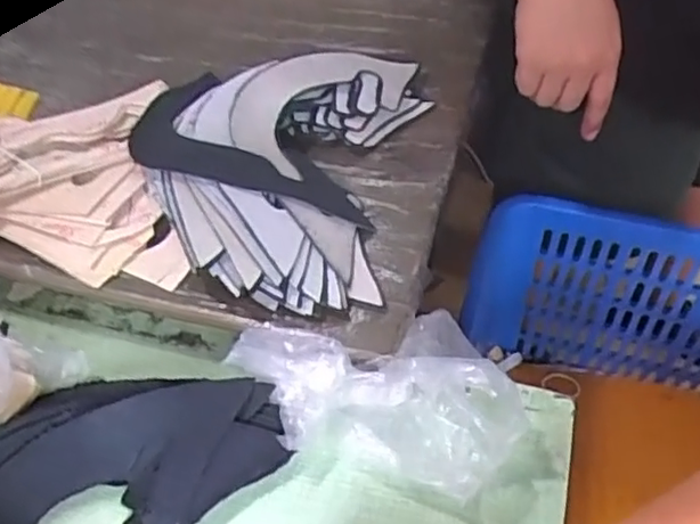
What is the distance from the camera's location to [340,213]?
1.670ft

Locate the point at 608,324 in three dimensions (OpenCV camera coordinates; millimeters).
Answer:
(325, 78, 901)

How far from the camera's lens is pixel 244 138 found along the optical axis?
523 mm

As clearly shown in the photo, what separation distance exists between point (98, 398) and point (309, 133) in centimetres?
26.4

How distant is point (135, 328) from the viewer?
519 millimetres

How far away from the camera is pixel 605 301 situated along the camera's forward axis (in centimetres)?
87.7

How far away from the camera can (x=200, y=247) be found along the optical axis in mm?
458

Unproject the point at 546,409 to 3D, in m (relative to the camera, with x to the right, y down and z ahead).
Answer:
(0.128, 0.096, 0.466)

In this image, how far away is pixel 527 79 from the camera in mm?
615

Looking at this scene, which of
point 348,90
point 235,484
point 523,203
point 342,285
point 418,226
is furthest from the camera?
point 523,203

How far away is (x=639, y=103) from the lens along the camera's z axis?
74.0cm

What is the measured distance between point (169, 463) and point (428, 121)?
0.35 metres

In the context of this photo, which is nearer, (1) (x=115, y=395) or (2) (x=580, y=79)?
(1) (x=115, y=395)

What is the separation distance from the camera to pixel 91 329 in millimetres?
518

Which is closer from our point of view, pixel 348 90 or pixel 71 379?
pixel 71 379

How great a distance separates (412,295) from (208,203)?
148 mm

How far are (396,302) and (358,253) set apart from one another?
0.158ft

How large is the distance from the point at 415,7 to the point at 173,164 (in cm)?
37.0

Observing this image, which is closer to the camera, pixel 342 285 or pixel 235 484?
pixel 235 484

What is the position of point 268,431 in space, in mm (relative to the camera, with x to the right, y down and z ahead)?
(-50, 103, 437)

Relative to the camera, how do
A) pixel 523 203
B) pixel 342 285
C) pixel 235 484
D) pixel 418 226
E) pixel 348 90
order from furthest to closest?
pixel 523 203 → pixel 348 90 → pixel 418 226 → pixel 342 285 → pixel 235 484

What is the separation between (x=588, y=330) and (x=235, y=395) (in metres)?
0.60

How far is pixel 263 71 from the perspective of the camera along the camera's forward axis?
1.859ft
